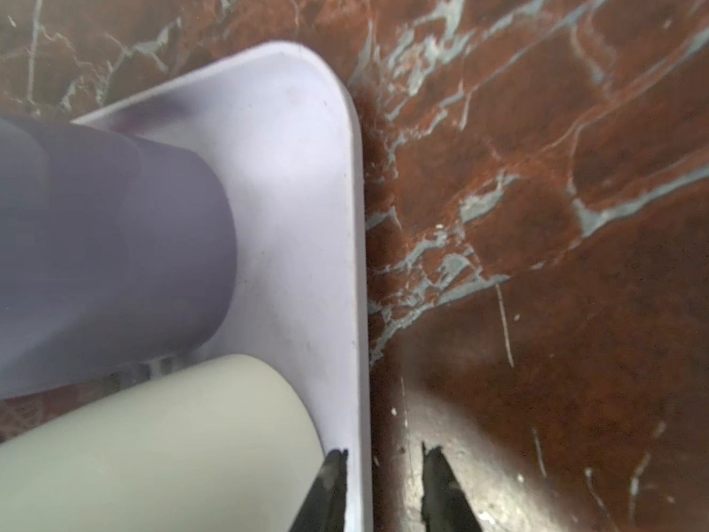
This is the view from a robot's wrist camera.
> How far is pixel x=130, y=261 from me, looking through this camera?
Maybe 121 mm.
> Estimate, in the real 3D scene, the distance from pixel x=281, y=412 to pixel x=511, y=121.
About 113 mm apart.
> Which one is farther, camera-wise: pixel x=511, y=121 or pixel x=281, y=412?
Pixel x=281, y=412 is the farther one.
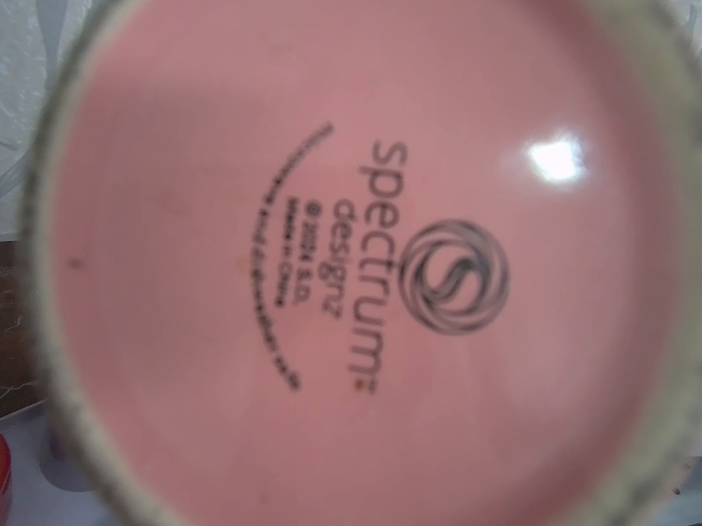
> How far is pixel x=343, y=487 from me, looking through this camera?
Maybe 40 mm.
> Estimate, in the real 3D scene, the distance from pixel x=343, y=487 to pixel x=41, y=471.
About 398 mm apart.
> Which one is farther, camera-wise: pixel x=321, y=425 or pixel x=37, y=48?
Pixel x=37, y=48 is the farther one.
